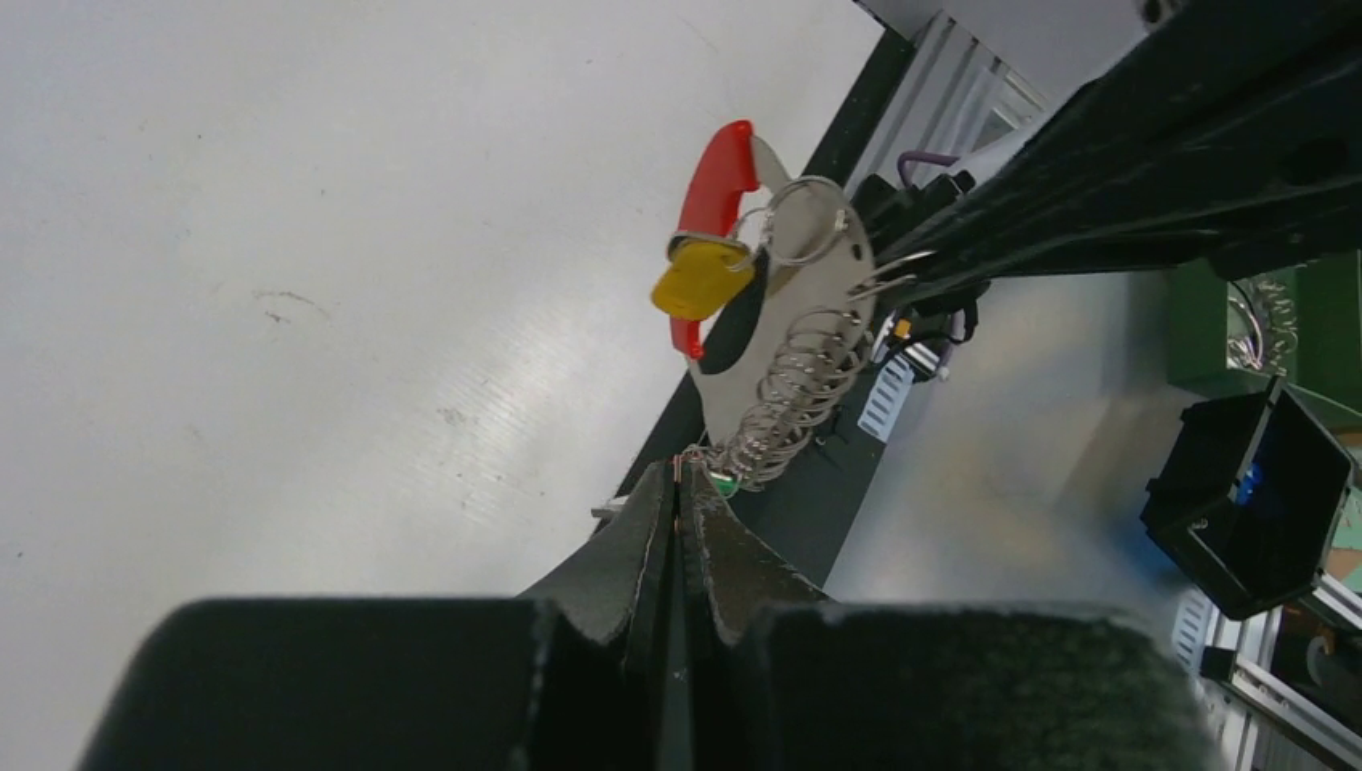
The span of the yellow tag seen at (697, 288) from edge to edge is 20 millimeters.
